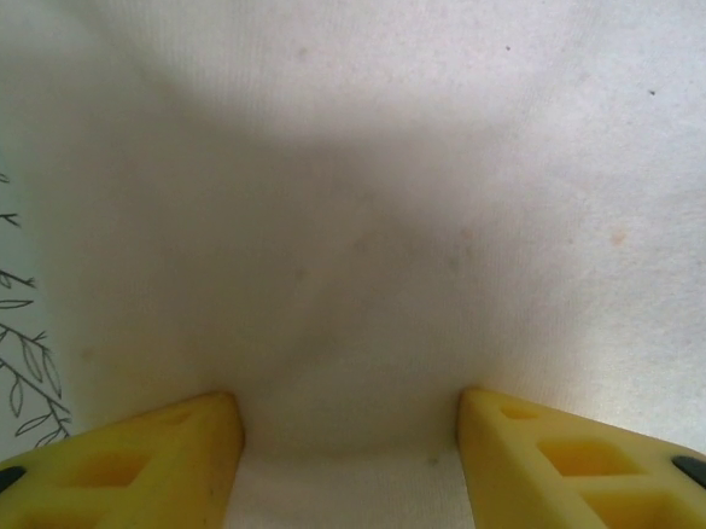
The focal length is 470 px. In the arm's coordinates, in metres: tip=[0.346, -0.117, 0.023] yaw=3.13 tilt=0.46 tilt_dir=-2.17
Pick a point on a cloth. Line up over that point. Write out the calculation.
Cloth: at (344, 187)
Spot straight below the gripper: (345, 412)
Error right in the image ~ 0.000 m
Error up in the image ~ 0.045 m
Image right, in the arm's axes = (cos(yaw), sin(yaw)) = (cos(3.13), sin(3.13)) = (-1.000, 0.012)
Image up, in the arm's axes = (-sin(yaw), cos(yaw)) = (-0.012, -1.000)
Move = error right * image right + error up * image up = 0.000 * (-1.000, 0.012) + 0.045 * (-0.012, -1.000) = (-0.001, -0.045) m
New position = tip + move = (0.346, -0.117) + (-0.001, -0.045) = (0.345, -0.162) m
Length of the move = sqrt((-0.001)**2 + (-0.045)**2) = 0.045 m
Lined up to begin with (within 0.02 m)? 0.045 >= 0.02, so no
